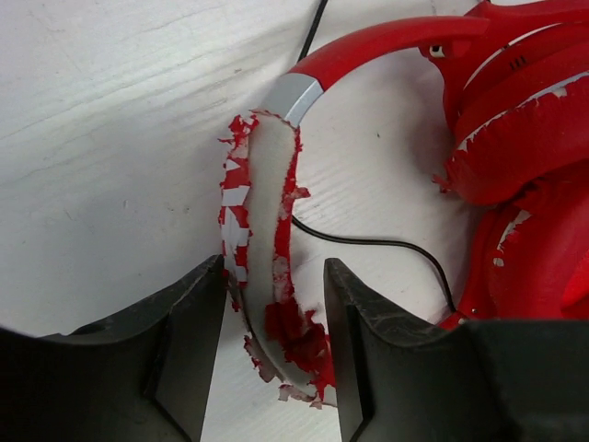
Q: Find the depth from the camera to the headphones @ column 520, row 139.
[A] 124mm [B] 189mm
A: [A]
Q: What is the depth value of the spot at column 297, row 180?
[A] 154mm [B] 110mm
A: [A]
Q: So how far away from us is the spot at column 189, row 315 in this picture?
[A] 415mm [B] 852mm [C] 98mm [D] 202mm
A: [C]
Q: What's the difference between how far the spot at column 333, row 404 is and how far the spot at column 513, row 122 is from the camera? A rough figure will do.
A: 23mm.
